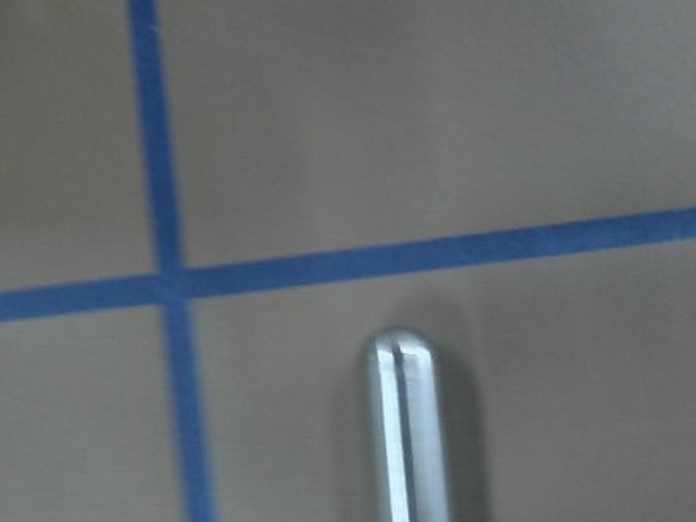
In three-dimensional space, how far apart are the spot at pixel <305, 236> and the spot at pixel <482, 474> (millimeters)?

Roughly 92 mm.

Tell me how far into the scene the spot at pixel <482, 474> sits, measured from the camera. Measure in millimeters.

Roughly 217 mm.

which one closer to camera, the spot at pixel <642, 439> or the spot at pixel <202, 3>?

The spot at pixel <642, 439>.

